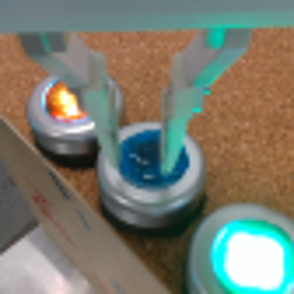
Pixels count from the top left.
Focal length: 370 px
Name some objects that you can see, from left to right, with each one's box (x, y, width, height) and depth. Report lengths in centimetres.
1. cardboard box: [0, 119, 168, 175]; 35.6 cm
2. round silver push light: [28, 77, 94, 81]; 24.6 cm
3. round silver push light: [98, 122, 108, 106]; 20.9 cm
4. round silver push light: [186, 203, 108, 91]; 18.9 cm

